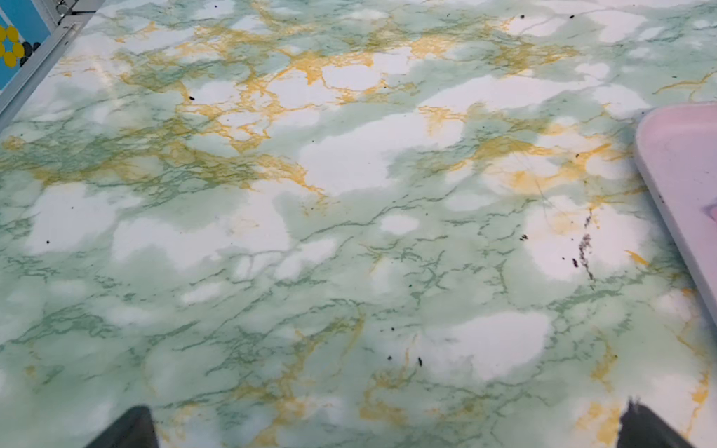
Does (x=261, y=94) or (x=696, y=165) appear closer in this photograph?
(x=696, y=165)

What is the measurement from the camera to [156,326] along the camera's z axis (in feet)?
0.673

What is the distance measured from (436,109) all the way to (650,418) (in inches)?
6.75

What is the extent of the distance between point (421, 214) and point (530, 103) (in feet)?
0.337

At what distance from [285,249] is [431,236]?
0.068 m

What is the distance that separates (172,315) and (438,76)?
19.7 cm

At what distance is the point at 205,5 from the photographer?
14.07 inches

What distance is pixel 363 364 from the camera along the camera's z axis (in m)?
0.190

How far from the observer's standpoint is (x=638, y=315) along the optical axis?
0.193 m

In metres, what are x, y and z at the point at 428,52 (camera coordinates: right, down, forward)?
(0.048, -0.109, 0.304)

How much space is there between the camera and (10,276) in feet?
0.735

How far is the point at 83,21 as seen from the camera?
356 mm

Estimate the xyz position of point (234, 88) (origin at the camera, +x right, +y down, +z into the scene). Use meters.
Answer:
(-0.077, -0.082, 0.293)

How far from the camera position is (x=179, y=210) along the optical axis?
23.9 centimetres

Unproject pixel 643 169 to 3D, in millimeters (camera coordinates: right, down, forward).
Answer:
(142, -26, 227)

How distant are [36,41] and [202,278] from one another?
31.0cm

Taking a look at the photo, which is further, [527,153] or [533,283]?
[527,153]

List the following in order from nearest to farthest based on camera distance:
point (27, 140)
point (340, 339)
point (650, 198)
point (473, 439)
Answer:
point (473, 439) → point (340, 339) → point (650, 198) → point (27, 140)

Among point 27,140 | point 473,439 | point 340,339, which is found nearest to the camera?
point 473,439

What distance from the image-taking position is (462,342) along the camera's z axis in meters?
0.192

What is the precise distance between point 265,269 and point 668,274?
175 millimetres

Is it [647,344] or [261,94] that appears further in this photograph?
[261,94]

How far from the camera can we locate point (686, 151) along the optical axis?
0.237 m
